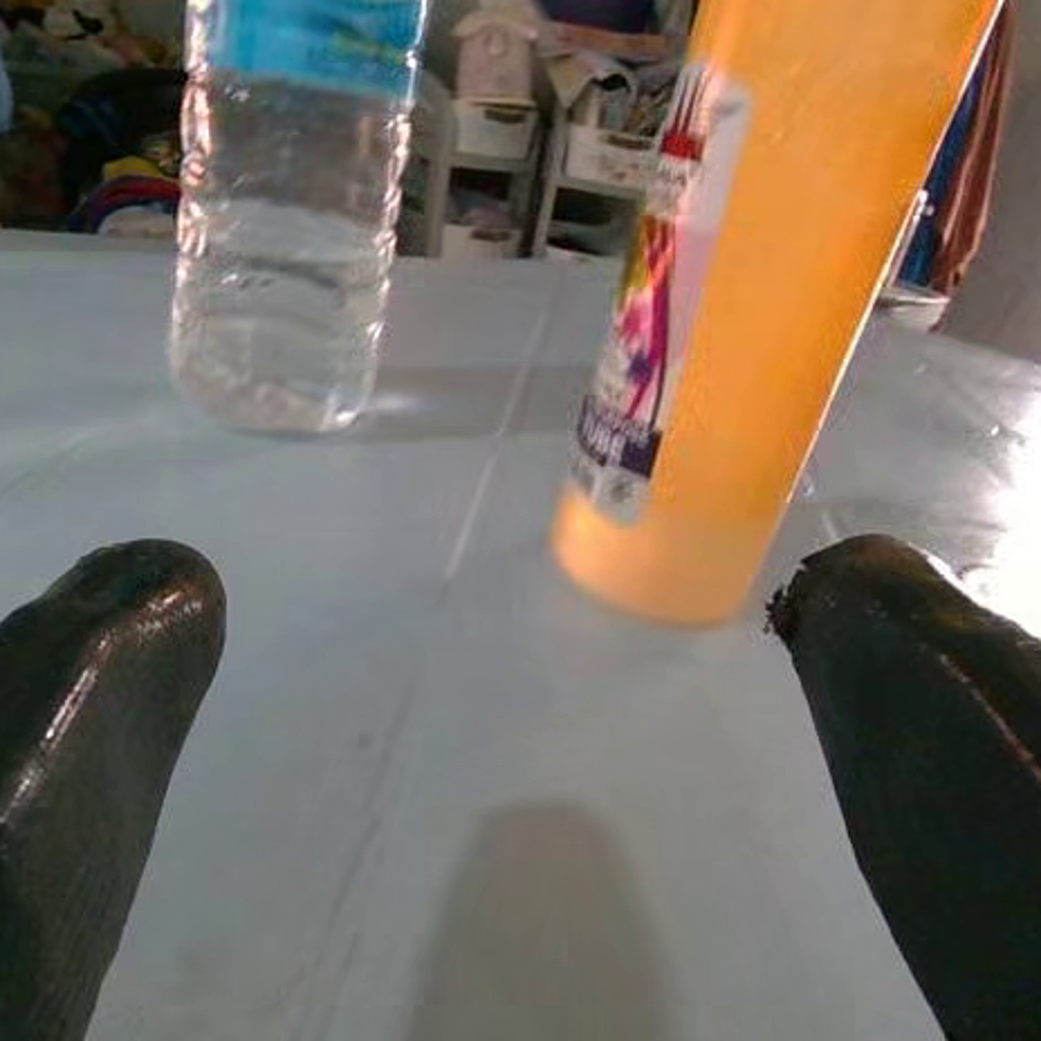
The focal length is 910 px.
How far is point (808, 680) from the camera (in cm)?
10.0
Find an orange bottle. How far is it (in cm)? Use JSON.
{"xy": [761, 315], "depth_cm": 19.2}
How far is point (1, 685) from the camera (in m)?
0.067
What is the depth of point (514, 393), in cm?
34.3
